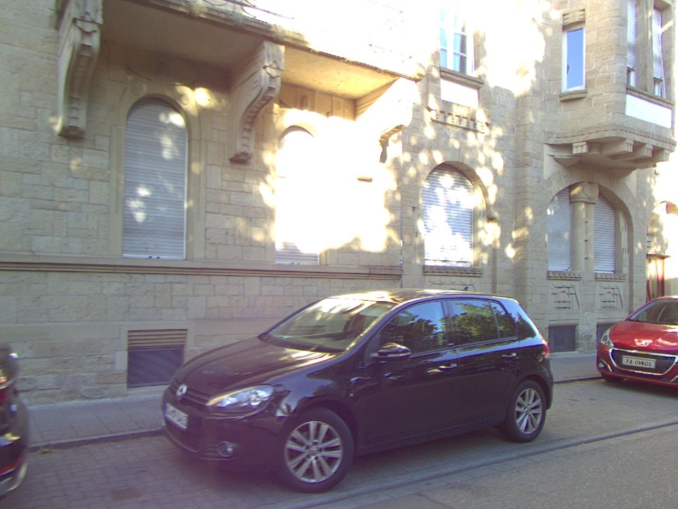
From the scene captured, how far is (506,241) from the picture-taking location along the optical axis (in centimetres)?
1149

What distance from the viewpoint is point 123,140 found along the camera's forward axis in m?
6.86

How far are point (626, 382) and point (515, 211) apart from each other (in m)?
3.84

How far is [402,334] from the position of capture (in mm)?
6188

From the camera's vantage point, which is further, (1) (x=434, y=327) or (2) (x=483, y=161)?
(2) (x=483, y=161)

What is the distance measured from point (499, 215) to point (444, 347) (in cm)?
708

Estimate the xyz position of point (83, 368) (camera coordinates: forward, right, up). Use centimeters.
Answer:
(611, -309, -132)

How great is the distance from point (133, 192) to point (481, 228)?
280 inches

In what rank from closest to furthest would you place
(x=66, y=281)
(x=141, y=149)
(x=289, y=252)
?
1. (x=66, y=281)
2. (x=141, y=149)
3. (x=289, y=252)

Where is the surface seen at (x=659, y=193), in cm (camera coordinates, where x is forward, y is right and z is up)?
(1536, 854, 156)

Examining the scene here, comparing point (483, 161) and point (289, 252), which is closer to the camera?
point (289, 252)

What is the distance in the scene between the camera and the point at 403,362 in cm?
438

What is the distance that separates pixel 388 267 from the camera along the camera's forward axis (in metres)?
9.15

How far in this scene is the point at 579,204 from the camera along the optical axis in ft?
41.9

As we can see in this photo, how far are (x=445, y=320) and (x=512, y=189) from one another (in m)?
7.35

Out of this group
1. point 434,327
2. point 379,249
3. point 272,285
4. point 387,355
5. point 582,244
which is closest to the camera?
point 387,355

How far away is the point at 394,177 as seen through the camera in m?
9.27

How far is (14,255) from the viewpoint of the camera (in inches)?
226

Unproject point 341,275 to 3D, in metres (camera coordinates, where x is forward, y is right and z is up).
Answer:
(8.53, 0.03, -0.32)

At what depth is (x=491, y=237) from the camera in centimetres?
1133

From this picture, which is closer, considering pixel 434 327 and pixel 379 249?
pixel 434 327

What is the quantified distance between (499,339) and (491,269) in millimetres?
6030

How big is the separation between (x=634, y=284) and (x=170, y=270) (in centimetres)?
1176
